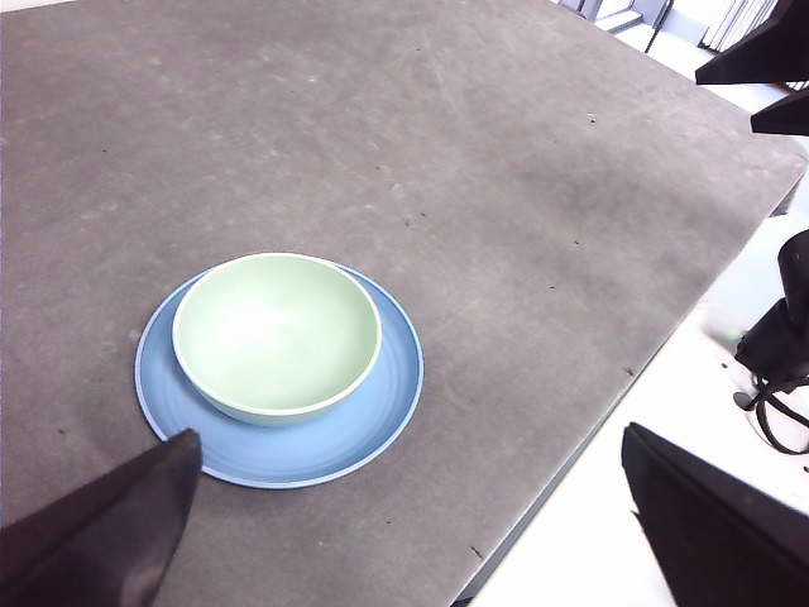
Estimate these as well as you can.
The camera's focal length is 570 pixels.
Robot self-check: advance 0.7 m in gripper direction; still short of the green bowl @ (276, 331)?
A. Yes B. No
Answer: B.
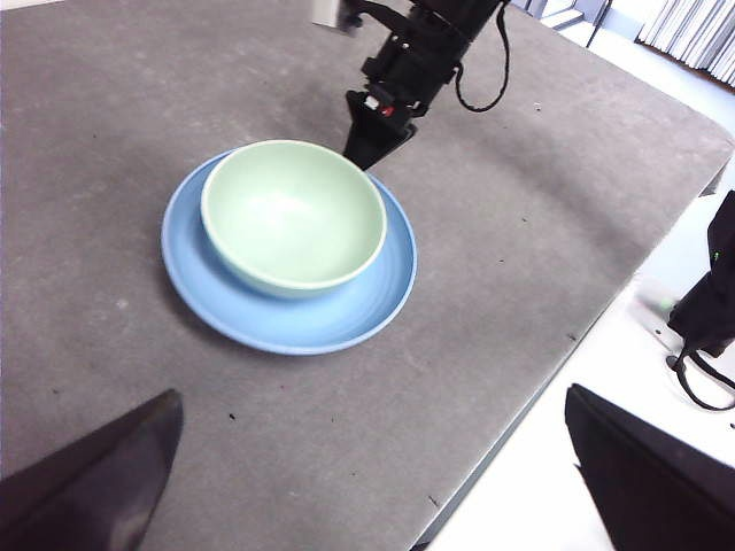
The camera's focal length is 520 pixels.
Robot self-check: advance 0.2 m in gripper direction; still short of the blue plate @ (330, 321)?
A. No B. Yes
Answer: B.
